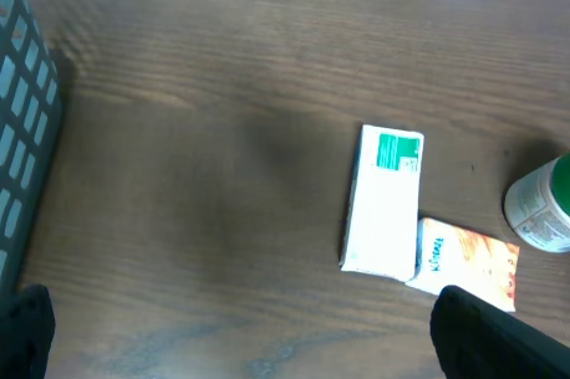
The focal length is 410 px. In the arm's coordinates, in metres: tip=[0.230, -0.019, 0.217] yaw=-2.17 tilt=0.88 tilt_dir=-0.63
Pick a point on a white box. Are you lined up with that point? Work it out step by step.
White box: at (378, 252)
Going straight down, the gripper lands at: (229, 334)
Gap right in the picture ~ 0.111 m
Gap up in the picture ~ 0.056 m
Picture right, in the arm's axes = (cos(yaw), sin(yaw)) = (cos(-2.17), sin(-2.17)) = (-0.564, -0.826)
Picture up, in the arm's axes = (-sin(yaw), cos(yaw)) = (0.826, -0.564)
Move = gap right * picture right + gap up * picture up = 0.111 * (-0.564, -0.826) + 0.056 * (0.826, -0.564) = (-0.016, -0.123) m
Goal = tip + move = (0.230, -0.019) + (-0.016, -0.123) = (0.214, -0.142) m
Distance to move = sqrt((-0.016)**2 + (-0.123)**2) = 0.124 m
Lined up (within 0.02 m)? 0.124 >= 0.02, so no
